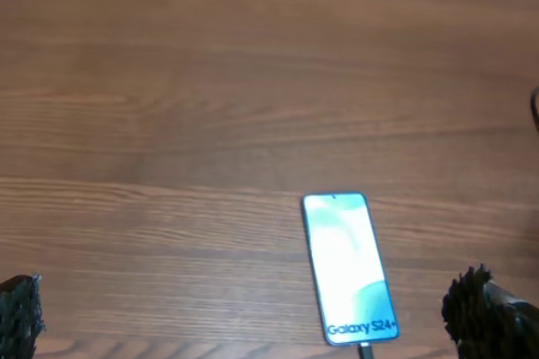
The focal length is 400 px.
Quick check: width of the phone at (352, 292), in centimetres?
7.6

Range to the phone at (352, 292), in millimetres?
410

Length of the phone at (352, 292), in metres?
0.156

